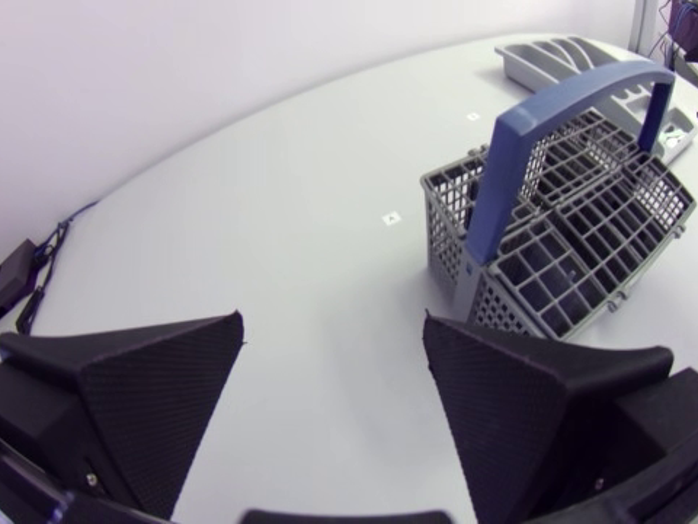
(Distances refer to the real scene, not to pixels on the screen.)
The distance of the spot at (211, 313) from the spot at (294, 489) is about 205 millimetres.
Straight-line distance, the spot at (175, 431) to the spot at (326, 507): 224 millimetres.
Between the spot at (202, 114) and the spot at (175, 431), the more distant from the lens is the spot at (202, 114).
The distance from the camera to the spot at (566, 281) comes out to 158 millimetres.
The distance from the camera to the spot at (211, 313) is 340 millimetres.
